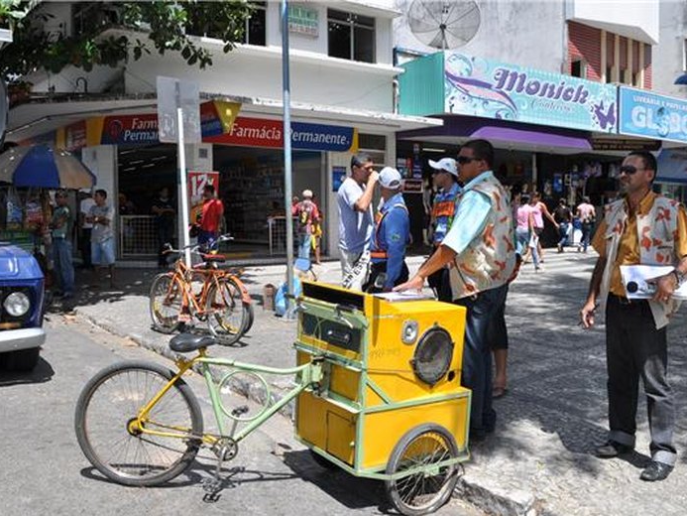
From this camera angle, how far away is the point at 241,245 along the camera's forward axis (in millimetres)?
19137

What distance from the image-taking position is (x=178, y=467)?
3941 mm

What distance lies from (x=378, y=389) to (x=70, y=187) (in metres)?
9.46

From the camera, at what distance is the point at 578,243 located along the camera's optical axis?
22319 millimetres

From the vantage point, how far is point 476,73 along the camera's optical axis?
55.7 ft

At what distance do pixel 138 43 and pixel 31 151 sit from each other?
3.21 m

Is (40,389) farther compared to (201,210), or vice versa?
(201,210)

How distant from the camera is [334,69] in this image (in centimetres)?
1663

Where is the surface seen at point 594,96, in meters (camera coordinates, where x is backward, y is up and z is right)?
(-20.37, 4.81, 7.49)

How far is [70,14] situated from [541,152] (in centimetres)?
1553

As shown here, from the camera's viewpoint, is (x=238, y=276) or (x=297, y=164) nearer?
(x=238, y=276)

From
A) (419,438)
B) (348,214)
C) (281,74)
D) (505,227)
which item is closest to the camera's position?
(419,438)

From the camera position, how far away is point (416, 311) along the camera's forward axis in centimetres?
372

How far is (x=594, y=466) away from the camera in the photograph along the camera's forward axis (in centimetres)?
414

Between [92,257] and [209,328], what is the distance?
16.2 ft

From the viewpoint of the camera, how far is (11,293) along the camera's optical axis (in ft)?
19.4

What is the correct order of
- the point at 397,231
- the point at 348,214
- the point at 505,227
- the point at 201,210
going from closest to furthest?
1. the point at 505,227
2. the point at 397,231
3. the point at 348,214
4. the point at 201,210

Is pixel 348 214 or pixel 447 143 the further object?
pixel 447 143

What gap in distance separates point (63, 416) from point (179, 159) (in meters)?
4.20

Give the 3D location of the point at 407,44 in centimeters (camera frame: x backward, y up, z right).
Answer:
(-2090, 653, 197)

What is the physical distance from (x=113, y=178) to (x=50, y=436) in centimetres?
1184

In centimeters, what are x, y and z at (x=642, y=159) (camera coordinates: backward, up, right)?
(-408, 59, 179)

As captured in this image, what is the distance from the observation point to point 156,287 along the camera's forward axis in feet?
28.1
